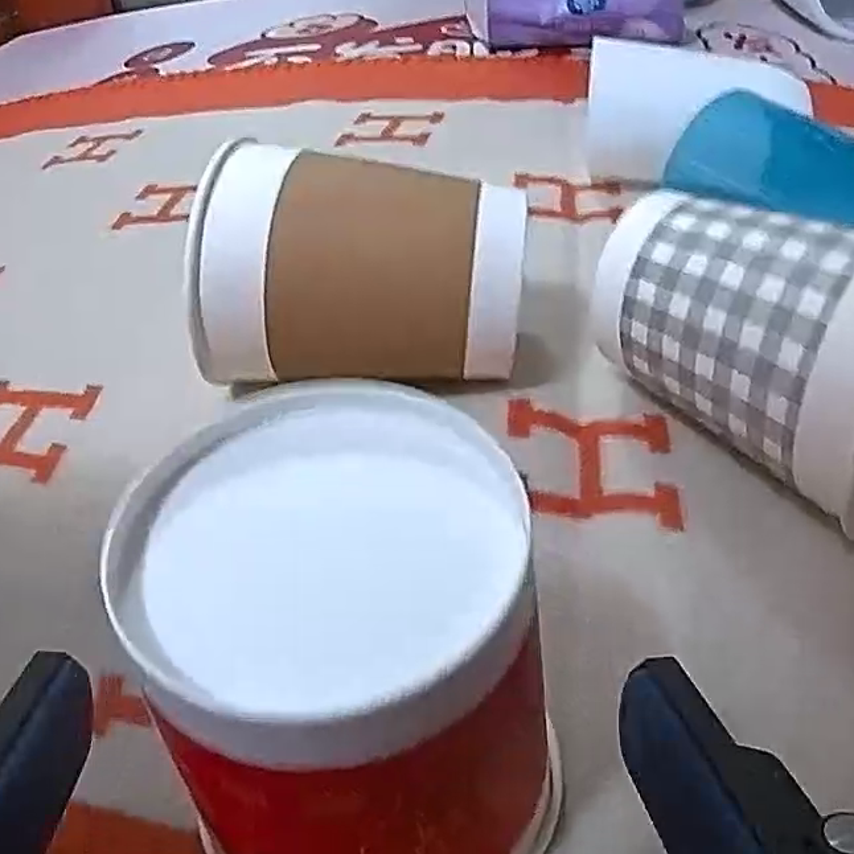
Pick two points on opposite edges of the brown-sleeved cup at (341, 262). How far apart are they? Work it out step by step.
Actual size ≈ 8.6 cm
Opposite edges: (187, 262), (522, 262)
Apparent size = 522 - 187 = 335 px
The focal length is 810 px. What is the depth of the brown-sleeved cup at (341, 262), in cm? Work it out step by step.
Depth = focal length · actual size / apparent size = 810 · 8.6 / 335 = 20.8 cm
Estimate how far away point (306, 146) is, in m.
0.387
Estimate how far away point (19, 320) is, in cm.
30.1
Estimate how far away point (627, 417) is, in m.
0.220
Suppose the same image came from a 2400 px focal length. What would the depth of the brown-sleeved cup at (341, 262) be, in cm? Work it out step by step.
Depth = focal length · actual size / apparent size = 2400 · 8.6 / 335 = 61.6 cm
